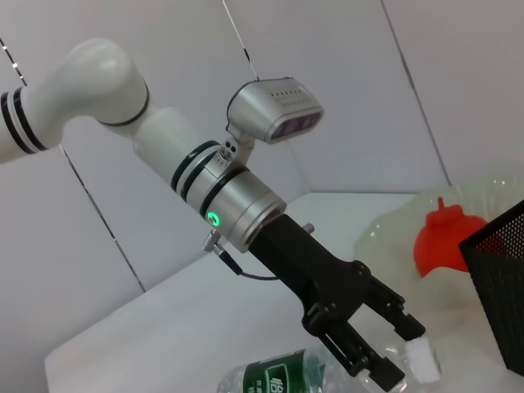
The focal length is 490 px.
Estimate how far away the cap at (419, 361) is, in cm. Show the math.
Actual span ≈ 2.0 cm
Opposite edges: (408, 366), (434, 357)
Span in pixels = √((434 − 408)² + (366 − 357)²) = 28 px
Distance from the camera = focal length × actual span / span in pixels = 490 × 2.0 / 28 = 35.0 cm
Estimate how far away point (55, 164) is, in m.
0.886
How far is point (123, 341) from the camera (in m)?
0.759
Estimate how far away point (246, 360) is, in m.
0.551
